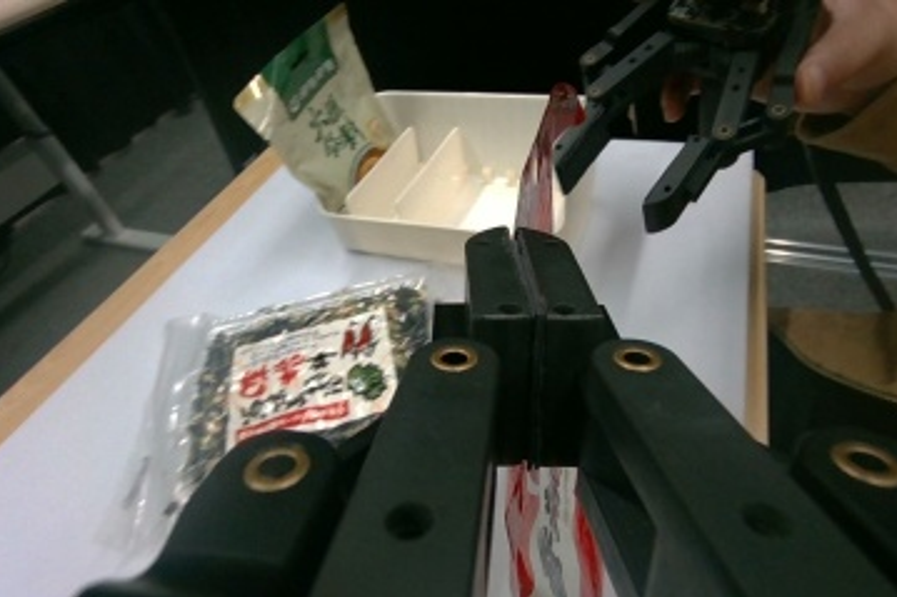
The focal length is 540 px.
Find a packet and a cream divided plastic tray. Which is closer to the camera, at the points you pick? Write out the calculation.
Packet: at (306, 103), depth ≈ 44.0 cm
Cream divided plastic tray: at (436, 193), depth ≈ 49.0 cm
Compare the depths: 44.0 < 49.0
Closer to the camera: packet
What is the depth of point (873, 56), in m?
0.251
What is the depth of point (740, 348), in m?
0.373
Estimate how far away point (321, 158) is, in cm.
46.2
